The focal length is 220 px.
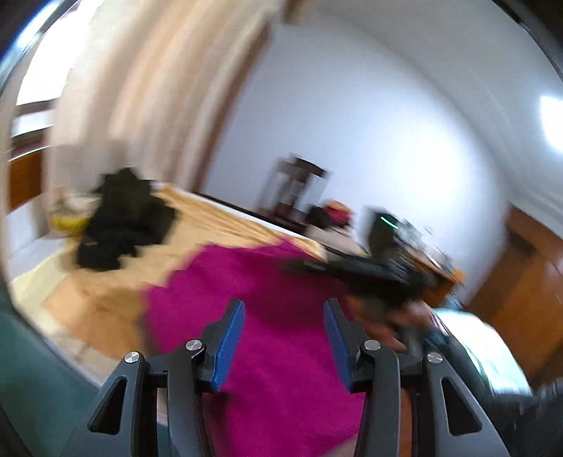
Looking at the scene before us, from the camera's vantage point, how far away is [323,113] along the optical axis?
5.497 ft

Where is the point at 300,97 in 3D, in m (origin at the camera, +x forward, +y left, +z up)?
(1.611, -0.157, 1.307)

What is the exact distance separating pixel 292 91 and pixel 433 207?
197.0 centimetres

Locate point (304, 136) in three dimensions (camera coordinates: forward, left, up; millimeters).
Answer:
(1753, -188, 950)

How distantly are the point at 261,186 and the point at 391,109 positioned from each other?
153.8cm

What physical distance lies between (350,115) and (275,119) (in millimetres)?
694

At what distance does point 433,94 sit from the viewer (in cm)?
154.9

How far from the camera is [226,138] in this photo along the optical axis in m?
1.736

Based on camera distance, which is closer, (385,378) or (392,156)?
(385,378)

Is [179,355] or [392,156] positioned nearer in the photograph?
[179,355]

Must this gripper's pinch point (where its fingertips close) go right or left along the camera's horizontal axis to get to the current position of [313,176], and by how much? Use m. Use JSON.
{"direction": "right", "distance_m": 0.275}

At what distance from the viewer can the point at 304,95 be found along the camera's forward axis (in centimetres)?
160.5

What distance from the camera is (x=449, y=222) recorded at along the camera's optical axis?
2.139 meters

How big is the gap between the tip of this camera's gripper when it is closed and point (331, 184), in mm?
1946

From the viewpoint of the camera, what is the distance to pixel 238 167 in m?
1.845

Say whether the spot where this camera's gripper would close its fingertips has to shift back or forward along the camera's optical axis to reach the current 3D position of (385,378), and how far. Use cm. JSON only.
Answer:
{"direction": "back", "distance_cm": 7.9}

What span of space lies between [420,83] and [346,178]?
4.967 ft

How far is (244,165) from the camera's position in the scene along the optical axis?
1842 mm

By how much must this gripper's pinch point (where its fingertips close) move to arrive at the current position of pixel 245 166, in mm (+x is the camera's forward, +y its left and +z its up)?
(1717, 341, 727)

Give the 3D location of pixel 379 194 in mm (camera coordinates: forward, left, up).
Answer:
(1983, -966, 491)

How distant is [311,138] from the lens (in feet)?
5.785

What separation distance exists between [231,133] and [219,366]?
78.69 inches

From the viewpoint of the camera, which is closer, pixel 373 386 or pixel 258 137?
pixel 373 386

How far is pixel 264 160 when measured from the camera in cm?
183.3

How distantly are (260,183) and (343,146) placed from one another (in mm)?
843
